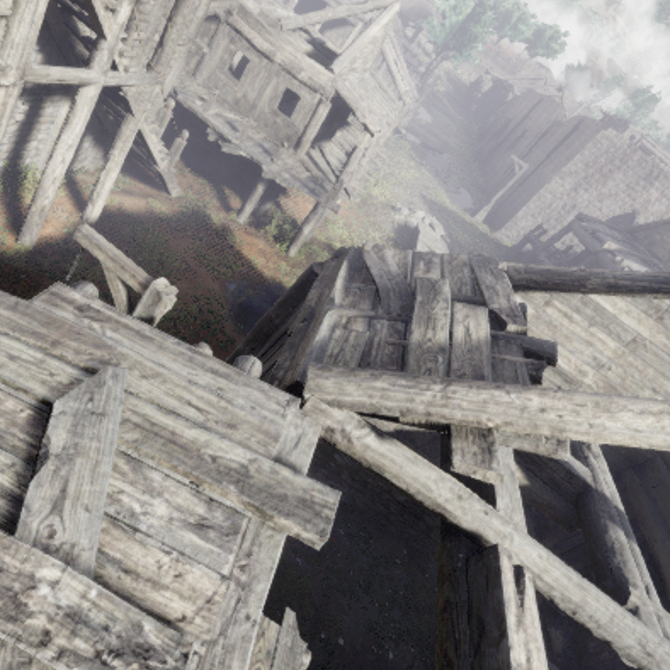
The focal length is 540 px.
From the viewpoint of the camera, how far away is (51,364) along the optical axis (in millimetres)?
4145

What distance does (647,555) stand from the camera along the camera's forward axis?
30.9 ft

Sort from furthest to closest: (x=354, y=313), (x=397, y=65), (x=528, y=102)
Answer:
(x=528, y=102)
(x=397, y=65)
(x=354, y=313)

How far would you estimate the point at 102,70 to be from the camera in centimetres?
1010

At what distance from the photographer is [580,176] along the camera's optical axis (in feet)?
121

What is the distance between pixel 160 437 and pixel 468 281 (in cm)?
575

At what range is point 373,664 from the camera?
10.6 metres

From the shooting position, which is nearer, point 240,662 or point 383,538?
point 240,662

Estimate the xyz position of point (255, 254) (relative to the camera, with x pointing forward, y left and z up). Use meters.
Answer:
(18.45, 2.79, 2.82)

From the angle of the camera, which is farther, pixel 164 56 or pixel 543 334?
pixel 164 56

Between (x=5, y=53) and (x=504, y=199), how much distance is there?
3980cm

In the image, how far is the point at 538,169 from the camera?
41.4m

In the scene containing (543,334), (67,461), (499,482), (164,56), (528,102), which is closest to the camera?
(67,461)

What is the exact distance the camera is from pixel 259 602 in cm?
361

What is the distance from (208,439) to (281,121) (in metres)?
18.1

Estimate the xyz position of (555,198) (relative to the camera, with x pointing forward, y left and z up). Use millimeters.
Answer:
(37760, -14204, 9158)

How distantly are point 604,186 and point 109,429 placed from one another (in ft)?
130

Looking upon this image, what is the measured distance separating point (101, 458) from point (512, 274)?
754cm

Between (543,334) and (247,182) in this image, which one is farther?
(247,182)

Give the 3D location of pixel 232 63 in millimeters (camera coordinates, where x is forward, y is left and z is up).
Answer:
(21761, 4339, 11379)

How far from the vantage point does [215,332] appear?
47.0 ft

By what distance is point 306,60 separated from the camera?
19089 mm

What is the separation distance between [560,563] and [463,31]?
7190 cm
